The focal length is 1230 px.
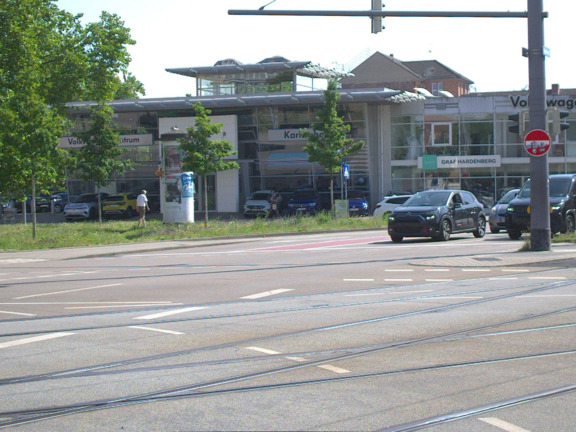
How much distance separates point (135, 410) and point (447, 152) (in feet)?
227

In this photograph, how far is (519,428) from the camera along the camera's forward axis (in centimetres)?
798

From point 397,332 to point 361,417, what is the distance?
5066mm

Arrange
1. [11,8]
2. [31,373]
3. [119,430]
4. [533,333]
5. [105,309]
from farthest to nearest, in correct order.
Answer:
[11,8] → [105,309] → [533,333] → [31,373] → [119,430]

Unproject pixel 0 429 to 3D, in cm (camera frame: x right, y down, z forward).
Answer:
(-193, 143, 827)

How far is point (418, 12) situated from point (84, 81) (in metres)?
27.5

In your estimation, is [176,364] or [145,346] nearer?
[176,364]

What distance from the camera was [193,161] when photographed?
176 feet

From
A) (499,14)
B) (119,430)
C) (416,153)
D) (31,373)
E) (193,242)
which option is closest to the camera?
(119,430)

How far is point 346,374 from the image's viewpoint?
10.4 meters

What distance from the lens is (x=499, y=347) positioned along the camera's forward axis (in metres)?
12.0

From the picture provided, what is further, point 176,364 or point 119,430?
point 176,364

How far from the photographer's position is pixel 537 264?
23702mm

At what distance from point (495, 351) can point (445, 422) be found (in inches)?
142

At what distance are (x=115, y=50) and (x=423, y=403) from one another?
160ft

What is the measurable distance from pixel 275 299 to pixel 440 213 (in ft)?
59.3

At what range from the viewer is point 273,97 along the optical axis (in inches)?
2964

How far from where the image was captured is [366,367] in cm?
1086

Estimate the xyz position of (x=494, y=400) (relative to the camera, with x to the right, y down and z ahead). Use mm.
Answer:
(1492, 1327, 8959)

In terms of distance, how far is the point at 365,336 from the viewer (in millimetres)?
13004

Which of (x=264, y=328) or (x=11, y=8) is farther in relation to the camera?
(x=11, y=8)

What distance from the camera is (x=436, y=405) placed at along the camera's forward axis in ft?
29.2

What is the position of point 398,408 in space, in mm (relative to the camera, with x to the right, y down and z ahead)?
(784, 1356, 8772)
